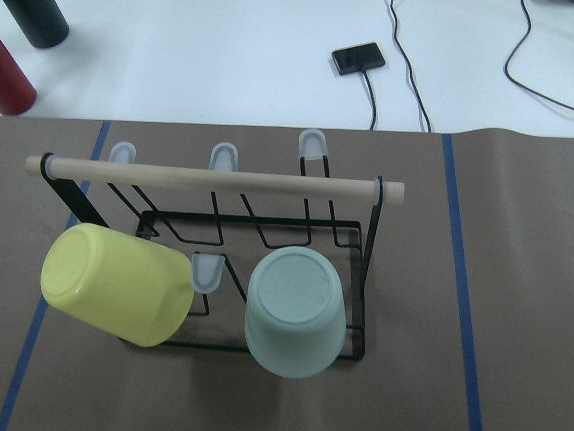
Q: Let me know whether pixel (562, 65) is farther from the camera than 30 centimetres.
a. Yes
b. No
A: a
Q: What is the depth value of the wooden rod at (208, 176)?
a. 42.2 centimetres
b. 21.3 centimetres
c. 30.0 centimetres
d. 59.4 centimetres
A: c
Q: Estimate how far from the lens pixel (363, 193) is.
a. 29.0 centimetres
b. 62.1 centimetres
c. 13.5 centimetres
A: a
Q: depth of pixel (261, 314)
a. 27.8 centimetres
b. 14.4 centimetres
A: a
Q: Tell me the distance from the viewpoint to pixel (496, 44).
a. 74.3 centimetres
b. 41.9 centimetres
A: a
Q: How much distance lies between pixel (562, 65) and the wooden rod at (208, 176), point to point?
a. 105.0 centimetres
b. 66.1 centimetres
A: b
